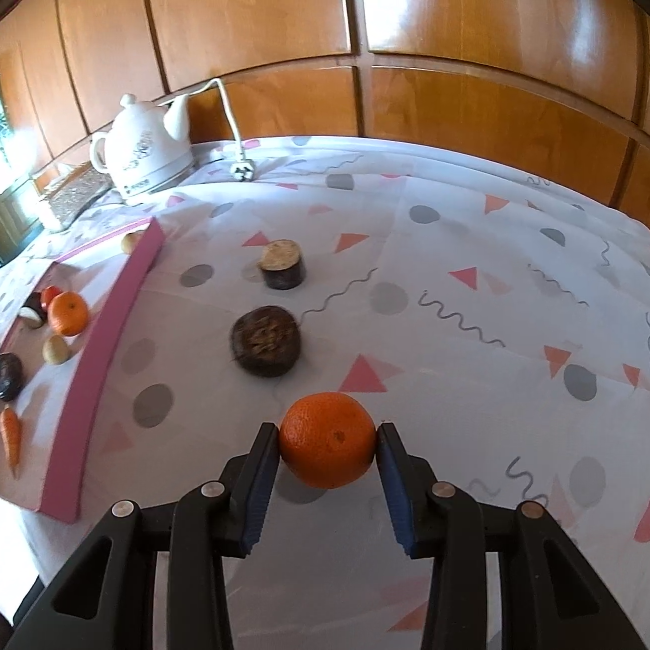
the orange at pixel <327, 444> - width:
3.7 centimeters
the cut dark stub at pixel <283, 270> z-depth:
20.3 centimeters
